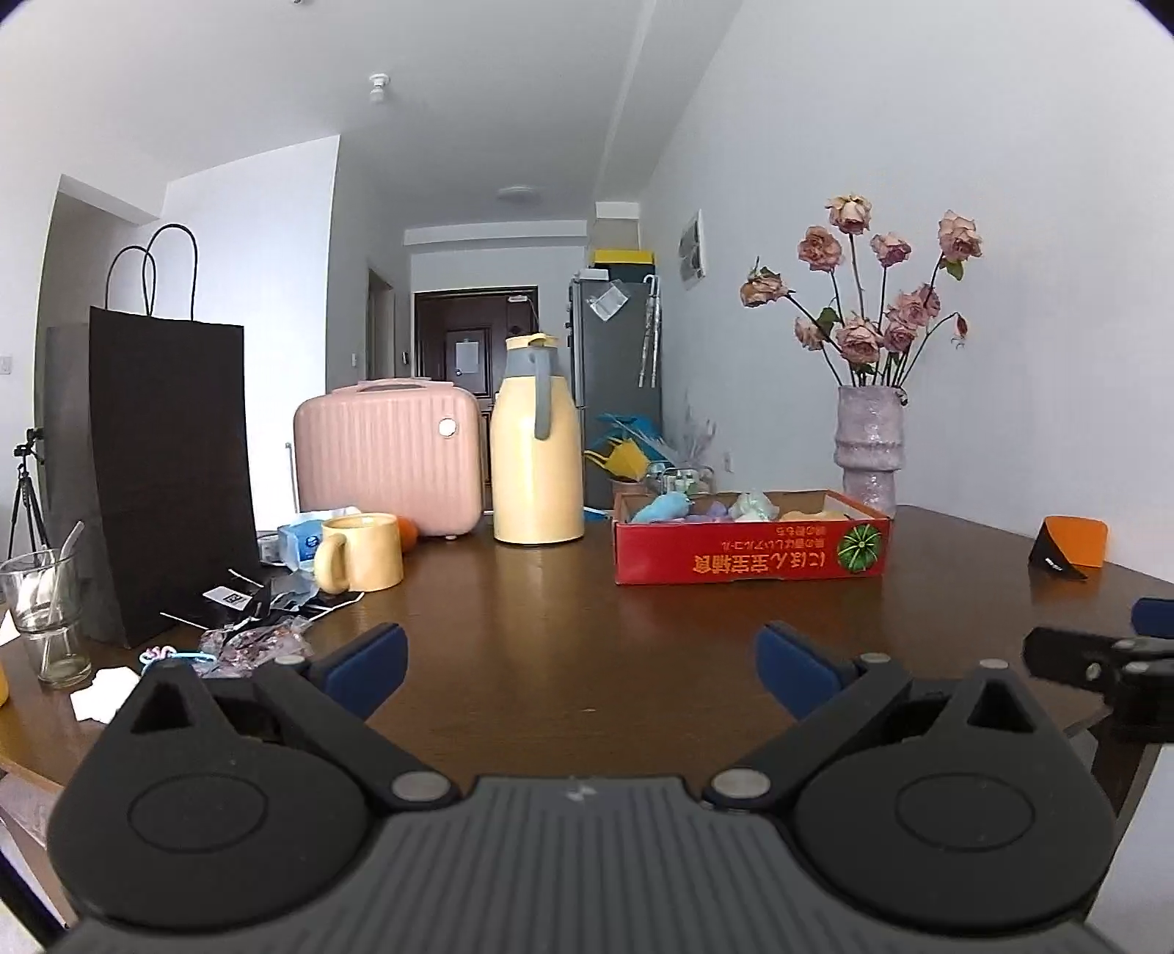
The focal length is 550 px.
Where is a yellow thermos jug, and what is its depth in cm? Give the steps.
Pixel: (535, 448)
Edge pixels: (489, 441), (581, 437)
Span in pixels = sqrt((581 - 489)^2 + (441 - 437)^2) = 92 px
Real span: about 13.6 cm
Depth = focal length * real span / span in pixels = 550 * 13.6 / 92 = 81.3 cm
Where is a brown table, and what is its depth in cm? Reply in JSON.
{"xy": [557, 624], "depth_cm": 48.9}
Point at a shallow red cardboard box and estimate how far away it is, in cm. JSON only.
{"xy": [748, 557], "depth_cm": 58.1}
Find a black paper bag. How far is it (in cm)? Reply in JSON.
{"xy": [166, 470], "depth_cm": 43.7}
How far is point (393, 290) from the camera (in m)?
4.149
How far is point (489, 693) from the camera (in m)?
0.363
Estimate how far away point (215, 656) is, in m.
0.360
